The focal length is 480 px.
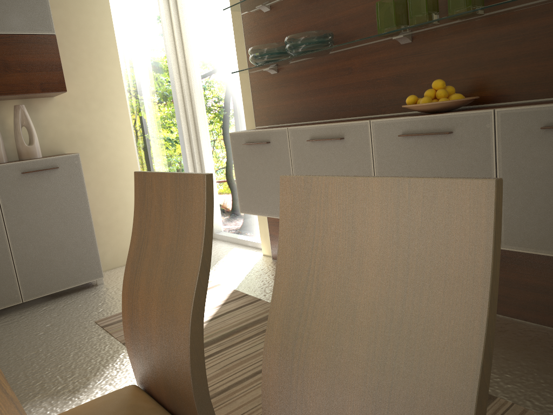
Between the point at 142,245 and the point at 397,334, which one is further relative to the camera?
the point at 142,245

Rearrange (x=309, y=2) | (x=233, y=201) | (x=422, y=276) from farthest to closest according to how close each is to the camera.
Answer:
1. (x=233, y=201)
2. (x=309, y=2)
3. (x=422, y=276)

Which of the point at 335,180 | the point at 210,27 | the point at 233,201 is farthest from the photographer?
the point at 233,201

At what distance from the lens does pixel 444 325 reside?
568 mm

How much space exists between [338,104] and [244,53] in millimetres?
1042

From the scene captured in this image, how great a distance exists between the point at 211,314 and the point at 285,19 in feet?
6.34

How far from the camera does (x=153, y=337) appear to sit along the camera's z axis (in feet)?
3.60

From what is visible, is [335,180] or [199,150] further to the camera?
[199,150]

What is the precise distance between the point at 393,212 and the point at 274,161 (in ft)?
7.76

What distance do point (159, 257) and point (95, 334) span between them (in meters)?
1.95

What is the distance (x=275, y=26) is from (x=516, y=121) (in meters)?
1.89

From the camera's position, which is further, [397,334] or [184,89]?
[184,89]

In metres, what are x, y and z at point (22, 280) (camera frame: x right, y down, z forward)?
(-1.77, 0.51, 3.33)

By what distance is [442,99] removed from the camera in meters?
2.12

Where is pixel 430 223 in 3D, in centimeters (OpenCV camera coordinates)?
(19, 2, 59)

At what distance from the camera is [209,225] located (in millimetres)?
974

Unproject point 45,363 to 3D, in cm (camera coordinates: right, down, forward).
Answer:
(-120, 81, 249)

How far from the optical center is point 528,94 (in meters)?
2.08

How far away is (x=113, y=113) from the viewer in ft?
13.1

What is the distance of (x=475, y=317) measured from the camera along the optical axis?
543 millimetres

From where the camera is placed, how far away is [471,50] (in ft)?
7.32

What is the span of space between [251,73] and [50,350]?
7.34 ft

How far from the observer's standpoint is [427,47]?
239cm
